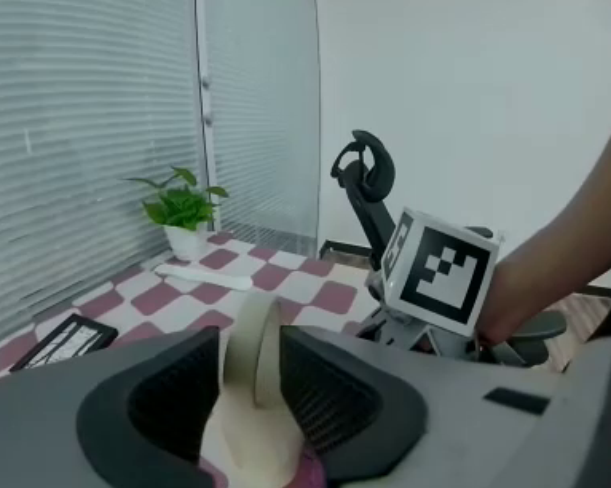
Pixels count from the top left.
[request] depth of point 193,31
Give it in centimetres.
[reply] 46.1 cm.
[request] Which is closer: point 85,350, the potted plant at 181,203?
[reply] Point 85,350.
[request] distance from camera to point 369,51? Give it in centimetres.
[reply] 117.9 cm.
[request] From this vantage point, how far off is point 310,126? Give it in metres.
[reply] 1.285 m.
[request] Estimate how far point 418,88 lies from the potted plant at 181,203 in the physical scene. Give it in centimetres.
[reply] 143.9 cm.
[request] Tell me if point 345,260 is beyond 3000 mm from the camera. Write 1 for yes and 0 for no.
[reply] 0
